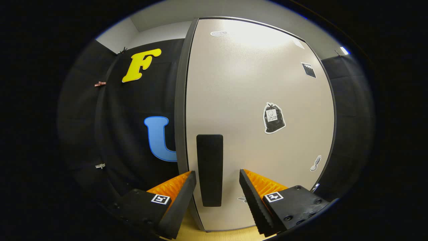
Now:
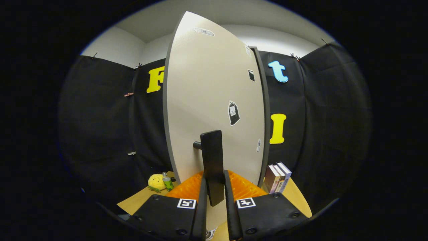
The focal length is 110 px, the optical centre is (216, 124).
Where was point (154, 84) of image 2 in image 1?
[135, 71]
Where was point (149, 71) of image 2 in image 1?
[133, 56]
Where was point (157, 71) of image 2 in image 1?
[142, 55]
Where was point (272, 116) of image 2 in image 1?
hidden
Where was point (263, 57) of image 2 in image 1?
hidden
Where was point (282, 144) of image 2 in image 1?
hidden
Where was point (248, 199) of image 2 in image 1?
on the gripper
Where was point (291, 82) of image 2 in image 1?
hidden
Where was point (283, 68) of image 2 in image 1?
hidden
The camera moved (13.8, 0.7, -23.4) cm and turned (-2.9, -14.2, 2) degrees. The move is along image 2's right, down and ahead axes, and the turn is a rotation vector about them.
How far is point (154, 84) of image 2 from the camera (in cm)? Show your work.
In image 1: (135, 71)
Lens distortion: too large to triangulate
Depth by eye ≈ 80.0 cm
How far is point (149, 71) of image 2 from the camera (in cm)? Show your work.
In image 1: (133, 56)
Lens distortion: too large to triangulate
Depth by eye ≈ 79.0 cm
